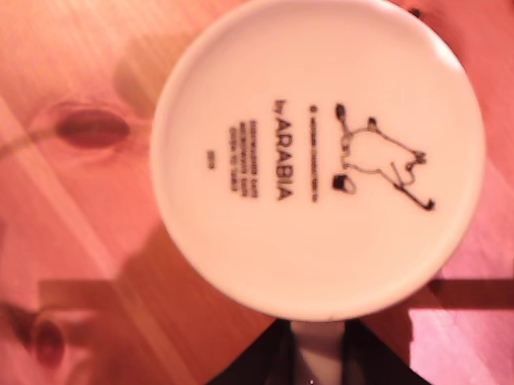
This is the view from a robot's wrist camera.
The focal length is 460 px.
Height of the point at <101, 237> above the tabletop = 0 cm
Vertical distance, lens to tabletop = 17 cm
